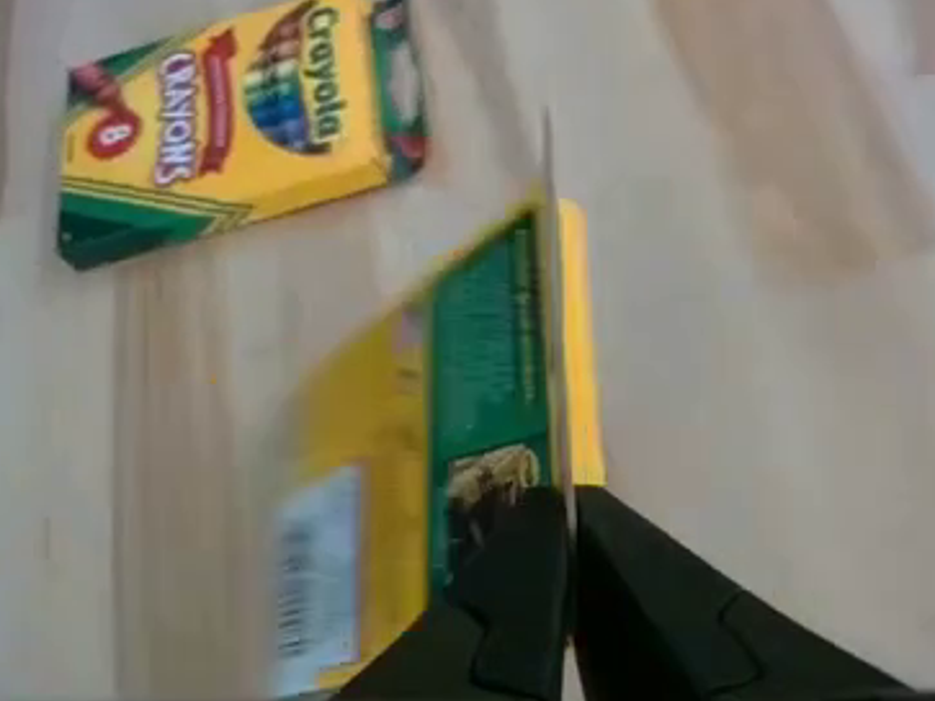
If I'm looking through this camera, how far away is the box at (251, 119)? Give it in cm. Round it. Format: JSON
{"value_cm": 24}
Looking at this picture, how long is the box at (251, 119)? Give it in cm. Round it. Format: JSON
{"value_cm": 11}
